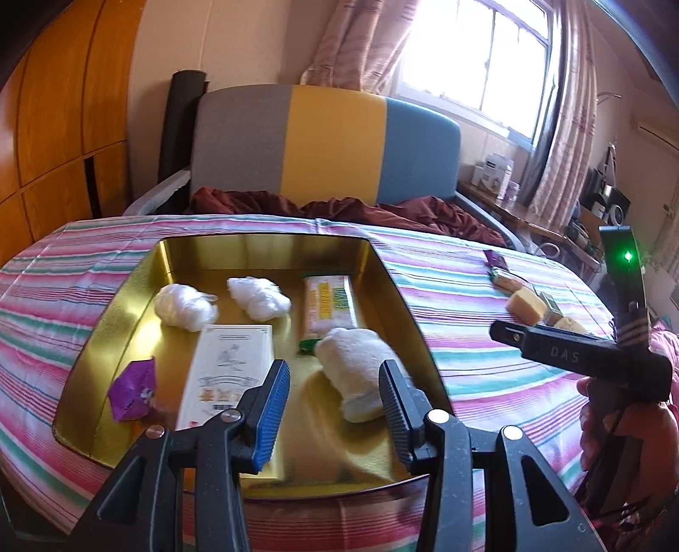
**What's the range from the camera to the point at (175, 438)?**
Around 6.6 cm.

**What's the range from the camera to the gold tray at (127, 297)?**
Around 20.5 cm.

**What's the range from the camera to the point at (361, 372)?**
Around 17.4 cm.

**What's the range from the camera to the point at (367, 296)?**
Around 31.2 cm.

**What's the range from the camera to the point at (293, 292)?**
Around 30.2 cm.

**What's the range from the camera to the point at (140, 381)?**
Around 13.5 cm.

